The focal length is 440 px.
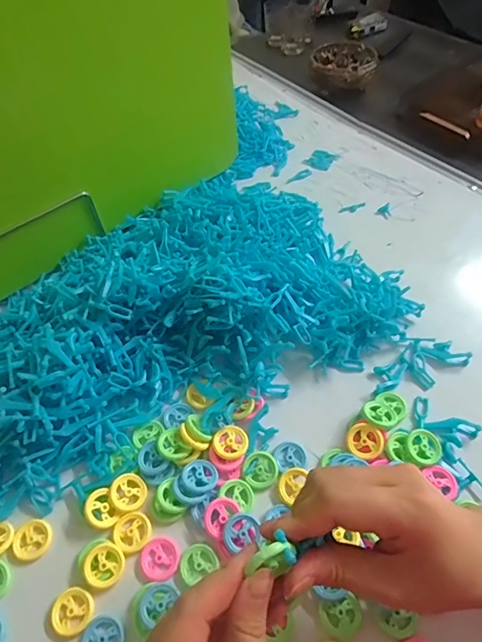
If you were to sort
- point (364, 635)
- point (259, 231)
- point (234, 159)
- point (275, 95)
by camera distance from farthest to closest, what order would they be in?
point (275, 95)
point (234, 159)
point (259, 231)
point (364, 635)

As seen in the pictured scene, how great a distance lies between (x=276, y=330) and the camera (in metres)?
0.419

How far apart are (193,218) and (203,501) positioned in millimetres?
301

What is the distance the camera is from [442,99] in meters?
0.890

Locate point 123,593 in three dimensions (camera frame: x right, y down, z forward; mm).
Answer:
(-86, 201, 324)

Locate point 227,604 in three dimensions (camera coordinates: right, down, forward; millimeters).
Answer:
(-6, 134, 208)

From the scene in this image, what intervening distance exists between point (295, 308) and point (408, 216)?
234 millimetres

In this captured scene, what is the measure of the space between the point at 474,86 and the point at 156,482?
968mm

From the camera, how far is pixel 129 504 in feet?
1.170

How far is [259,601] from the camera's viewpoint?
0.212 m

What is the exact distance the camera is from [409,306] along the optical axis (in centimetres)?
45.4

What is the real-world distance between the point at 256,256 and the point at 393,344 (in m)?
0.162

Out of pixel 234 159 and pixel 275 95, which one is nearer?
pixel 234 159

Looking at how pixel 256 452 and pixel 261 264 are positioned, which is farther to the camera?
pixel 261 264

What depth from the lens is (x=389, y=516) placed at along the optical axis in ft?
0.706

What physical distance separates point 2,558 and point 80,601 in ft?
0.234

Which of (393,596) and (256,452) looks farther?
(256,452)

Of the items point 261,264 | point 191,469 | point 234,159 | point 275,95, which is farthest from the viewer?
point 275,95

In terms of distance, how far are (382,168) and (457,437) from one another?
1.278ft

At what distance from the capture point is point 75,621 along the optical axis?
314mm

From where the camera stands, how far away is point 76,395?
38.3 cm

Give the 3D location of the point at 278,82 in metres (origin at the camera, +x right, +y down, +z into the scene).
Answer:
(0.065, -0.414, 0.765)

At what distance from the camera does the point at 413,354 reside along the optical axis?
43.0 centimetres
